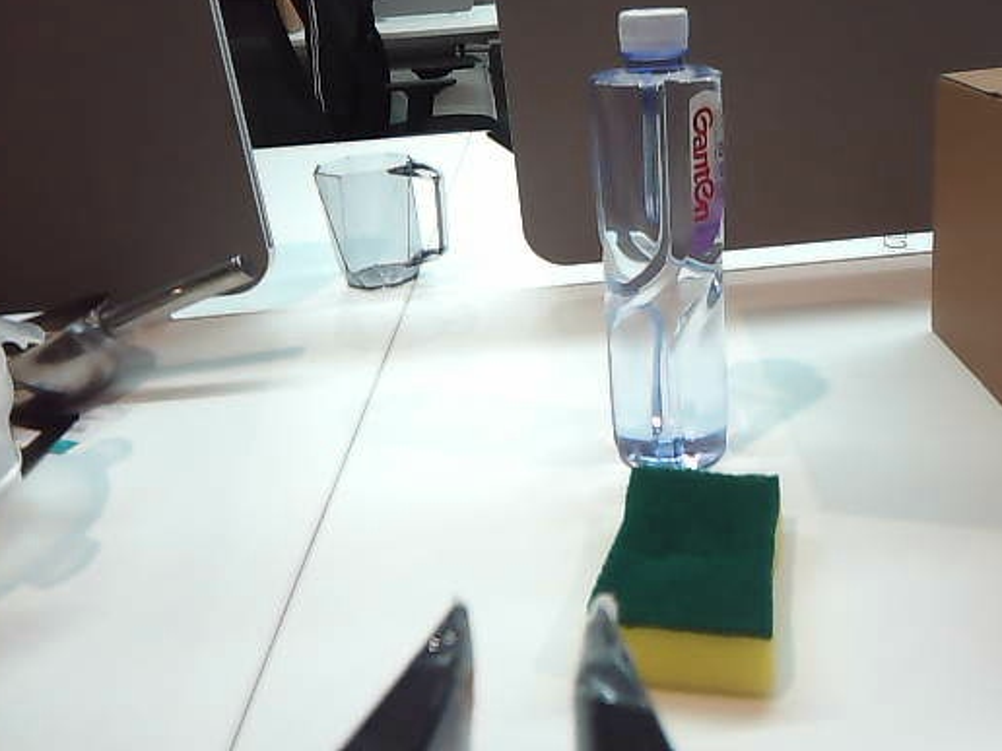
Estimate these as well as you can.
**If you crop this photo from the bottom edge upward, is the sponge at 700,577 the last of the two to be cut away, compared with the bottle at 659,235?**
no

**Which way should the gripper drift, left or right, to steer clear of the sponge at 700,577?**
left

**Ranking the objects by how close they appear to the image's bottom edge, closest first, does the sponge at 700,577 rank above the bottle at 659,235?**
yes

